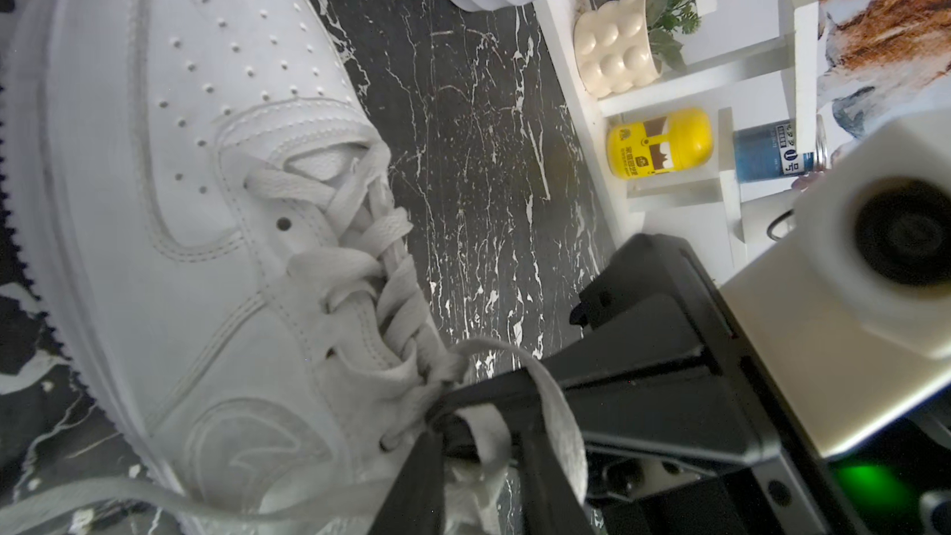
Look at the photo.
In the approach direction, what's the distance between the fingertips and the shoe?
about 3.4 cm
For alignment with the shoe, what lateral step should the arm take?
left 7.6 cm
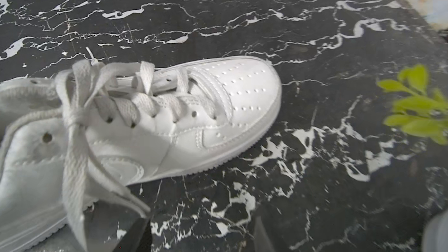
In the approach direction, what's the distance between the fingertips and the shoe?
about 1.3 cm
For alignment with the shoe, what lateral step should the arm take?
left 8.4 cm
